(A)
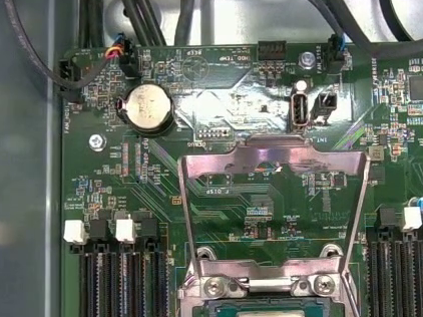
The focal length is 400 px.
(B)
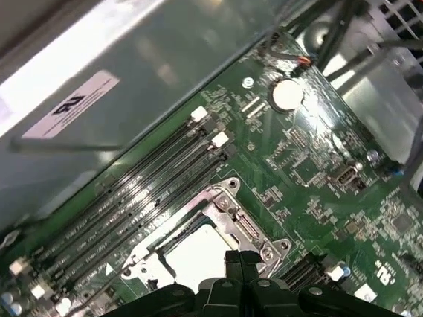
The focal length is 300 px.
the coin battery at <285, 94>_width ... 23mm.
